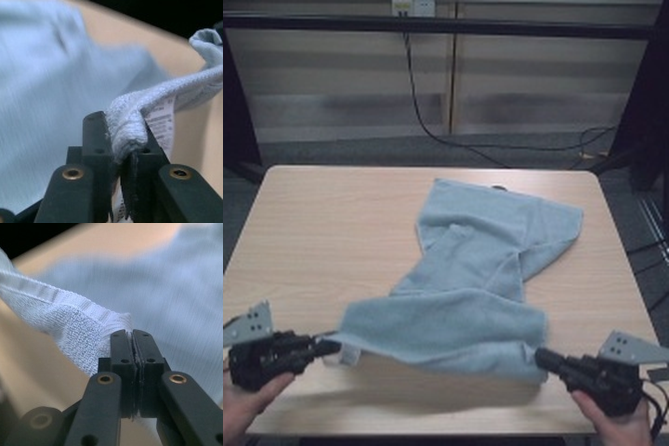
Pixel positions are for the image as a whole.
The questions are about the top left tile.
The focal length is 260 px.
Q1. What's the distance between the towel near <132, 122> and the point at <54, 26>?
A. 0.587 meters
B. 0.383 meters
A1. B

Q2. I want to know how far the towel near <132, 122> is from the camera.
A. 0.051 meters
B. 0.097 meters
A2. B

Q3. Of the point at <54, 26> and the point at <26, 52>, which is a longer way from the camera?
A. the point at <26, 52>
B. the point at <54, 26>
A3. B

